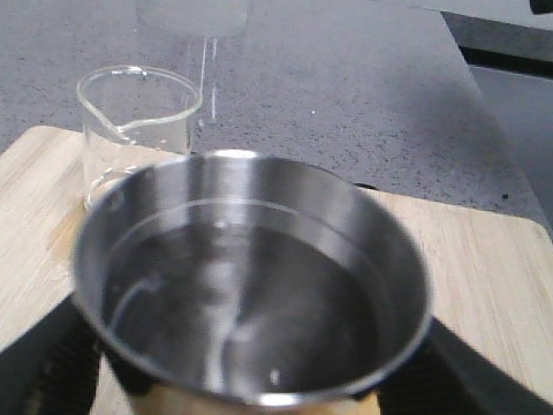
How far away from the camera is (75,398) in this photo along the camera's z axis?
95 millimetres

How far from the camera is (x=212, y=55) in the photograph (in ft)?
1.532

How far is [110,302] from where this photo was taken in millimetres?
98

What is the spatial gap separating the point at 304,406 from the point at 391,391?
0.144ft

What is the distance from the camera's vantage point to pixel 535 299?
266 millimetres

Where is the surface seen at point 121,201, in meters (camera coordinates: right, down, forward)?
(-0.027, -0.001, 0.096)

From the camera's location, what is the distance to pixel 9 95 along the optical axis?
35.7 cm

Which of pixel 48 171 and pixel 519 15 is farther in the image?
pixel 519 15

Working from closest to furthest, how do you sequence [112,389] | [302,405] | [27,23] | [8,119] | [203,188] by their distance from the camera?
[302,405] < [203,188] < [112,389] < [8,119] < [27,23]

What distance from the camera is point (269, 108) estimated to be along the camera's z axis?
1.324 ft

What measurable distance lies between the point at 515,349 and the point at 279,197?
6.54 inches

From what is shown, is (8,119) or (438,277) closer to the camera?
(438,277)

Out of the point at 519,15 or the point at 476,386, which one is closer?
the point at 476,386

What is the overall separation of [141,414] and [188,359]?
0.023 meters

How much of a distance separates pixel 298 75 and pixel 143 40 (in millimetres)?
135

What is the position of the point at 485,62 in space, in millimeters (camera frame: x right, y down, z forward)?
(271, -189, 749)

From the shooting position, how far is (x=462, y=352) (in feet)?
0.308

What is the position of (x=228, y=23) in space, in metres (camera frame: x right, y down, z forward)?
(-0.046, -0.178, 0.538)

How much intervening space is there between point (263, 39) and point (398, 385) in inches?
17.84

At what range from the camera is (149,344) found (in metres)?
0.107

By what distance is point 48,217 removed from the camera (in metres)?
0.243

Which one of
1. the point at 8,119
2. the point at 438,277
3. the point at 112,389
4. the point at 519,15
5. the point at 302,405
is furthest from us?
the point at 519,15

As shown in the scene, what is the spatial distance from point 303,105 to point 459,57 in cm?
23.4
